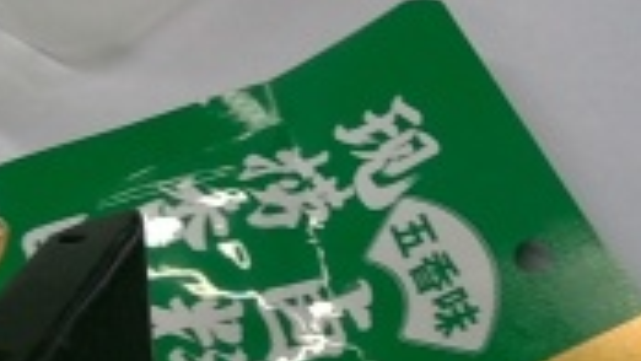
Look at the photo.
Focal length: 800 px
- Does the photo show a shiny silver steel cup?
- no
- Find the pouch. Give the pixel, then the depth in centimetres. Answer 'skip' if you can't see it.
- (373, 314), 16.8 cm
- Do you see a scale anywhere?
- no
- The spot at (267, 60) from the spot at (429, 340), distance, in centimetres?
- Roughly 11.2 cm in a straight line.
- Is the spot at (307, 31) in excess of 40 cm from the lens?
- no
